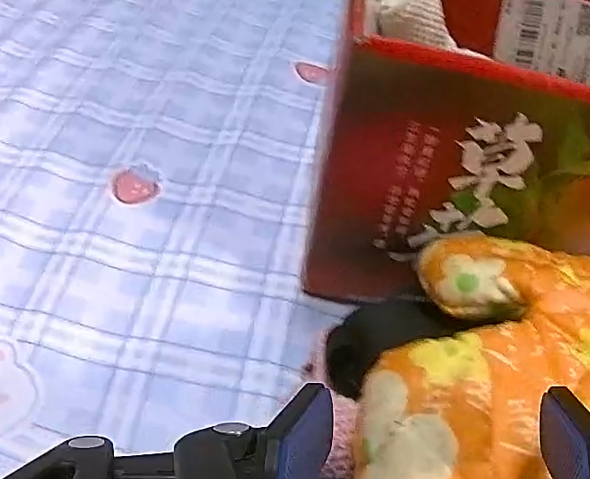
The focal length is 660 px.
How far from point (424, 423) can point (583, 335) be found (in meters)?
0.069

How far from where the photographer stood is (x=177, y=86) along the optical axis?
1.336 feet

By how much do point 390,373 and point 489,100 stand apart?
10.1cm

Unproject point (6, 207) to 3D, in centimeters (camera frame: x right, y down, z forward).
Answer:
(-14.9, -1.6, 31.5)

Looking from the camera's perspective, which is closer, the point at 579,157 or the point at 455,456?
the point at 455,456

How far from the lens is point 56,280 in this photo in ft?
0.945

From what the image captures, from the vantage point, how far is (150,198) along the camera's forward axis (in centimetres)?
33.3

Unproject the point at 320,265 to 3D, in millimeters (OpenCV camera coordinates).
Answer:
(11, 11, 284)

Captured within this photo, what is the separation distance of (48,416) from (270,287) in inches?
4.57

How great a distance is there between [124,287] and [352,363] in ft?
0.405

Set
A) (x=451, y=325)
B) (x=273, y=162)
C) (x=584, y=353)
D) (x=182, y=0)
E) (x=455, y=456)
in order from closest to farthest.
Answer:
(x=455, y=456) → (x=584, y=353) → (x=451, y=325) → (x=273, y=162) → (x=182, y=0)

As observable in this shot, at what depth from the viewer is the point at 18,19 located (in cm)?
44.7

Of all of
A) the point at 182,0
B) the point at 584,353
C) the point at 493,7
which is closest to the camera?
the point at 584,353

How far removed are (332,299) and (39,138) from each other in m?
0.194

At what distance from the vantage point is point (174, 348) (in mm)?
271

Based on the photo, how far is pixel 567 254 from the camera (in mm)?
260

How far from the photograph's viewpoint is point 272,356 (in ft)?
0.893

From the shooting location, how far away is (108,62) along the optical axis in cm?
41.9

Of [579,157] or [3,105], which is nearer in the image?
[579,157]

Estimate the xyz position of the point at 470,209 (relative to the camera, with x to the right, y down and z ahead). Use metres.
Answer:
(0.068, -0.012, 0.251)

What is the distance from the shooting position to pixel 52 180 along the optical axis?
1.090 feet

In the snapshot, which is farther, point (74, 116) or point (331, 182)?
point (74, 116)

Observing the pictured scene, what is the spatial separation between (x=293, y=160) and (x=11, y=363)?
0.622 ft
